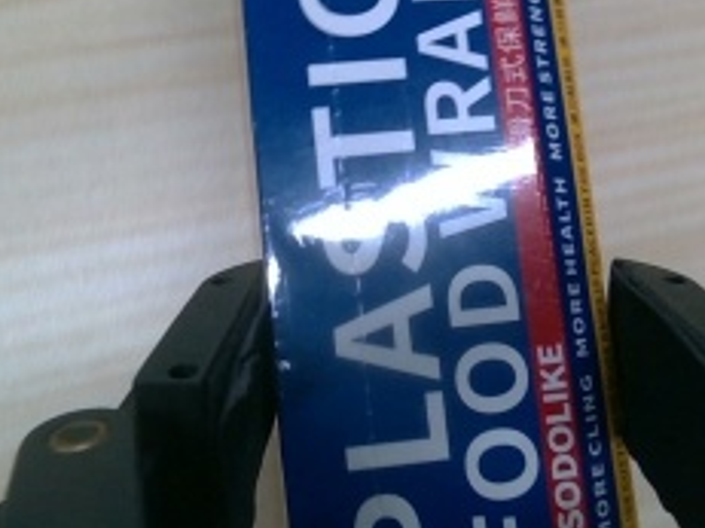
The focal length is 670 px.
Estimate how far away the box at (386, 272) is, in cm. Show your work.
True size: about 4.3 cm
Endpoints: (269, 284), (585, 254)
Apparent size = sqrt((585 - 269)^2 + (284 - 254)^2) = 317 px
Distance = focal length * true size / apparent size = 670 * 4.3 / 317 = 9.1 cm
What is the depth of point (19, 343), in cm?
13.0
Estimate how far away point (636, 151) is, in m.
0.161
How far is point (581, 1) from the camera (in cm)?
16.3
